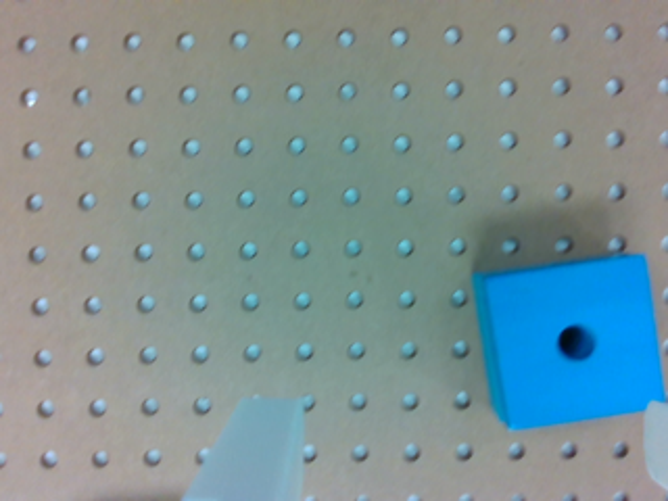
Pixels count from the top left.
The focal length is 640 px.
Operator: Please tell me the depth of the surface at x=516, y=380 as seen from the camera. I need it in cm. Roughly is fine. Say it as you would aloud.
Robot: twenty-eight centimetres
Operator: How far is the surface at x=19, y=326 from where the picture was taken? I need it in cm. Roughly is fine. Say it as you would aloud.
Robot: thirty-one centimetres
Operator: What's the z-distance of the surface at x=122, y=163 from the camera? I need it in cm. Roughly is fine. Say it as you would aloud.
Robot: thirty-one centimetres
